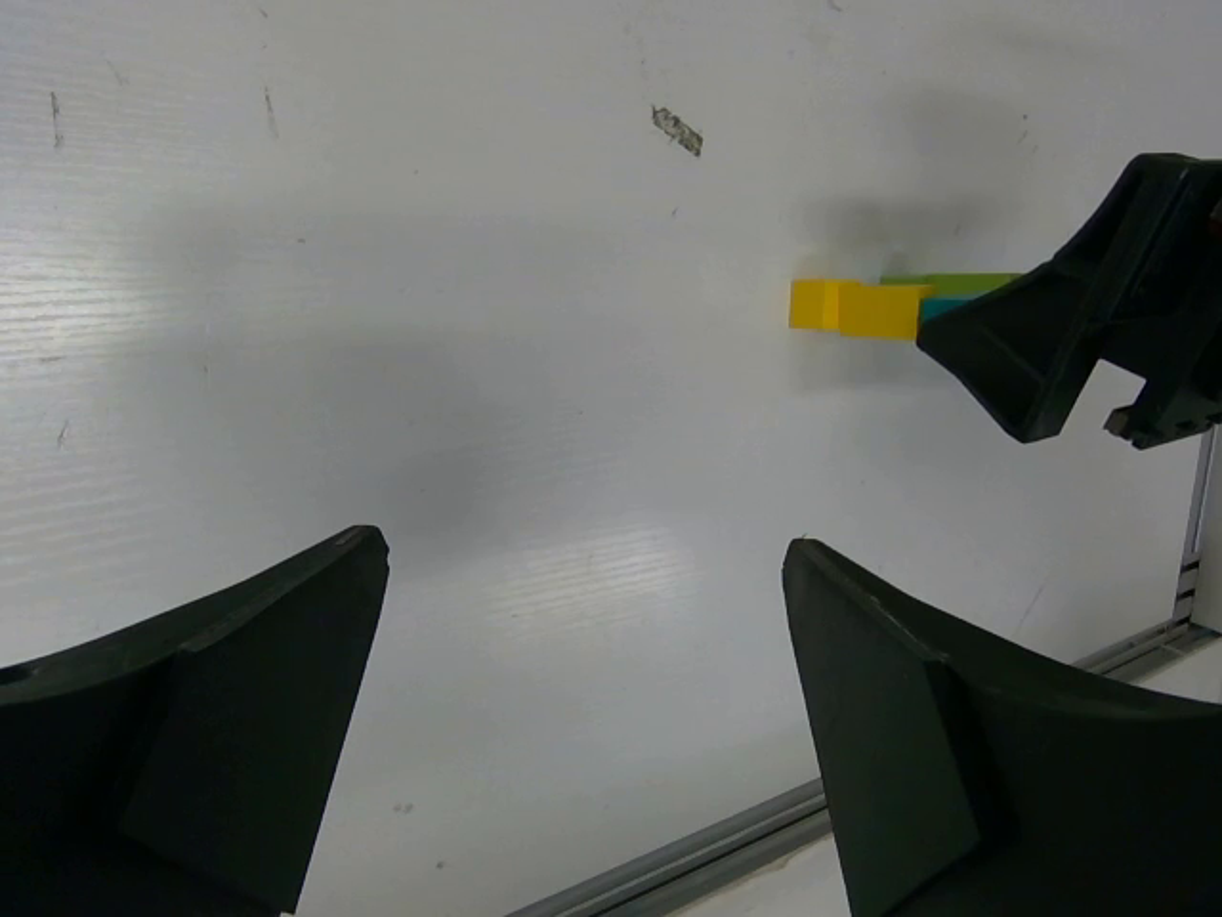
Q1. Would cropping away the right half of this picture keep the yellow block at (850, 306) in view?
A1. No.

Q2. Would you be wrong to say the yellow block at (850, 306) is in neither the centre nor the left of the picture?
A2. No.

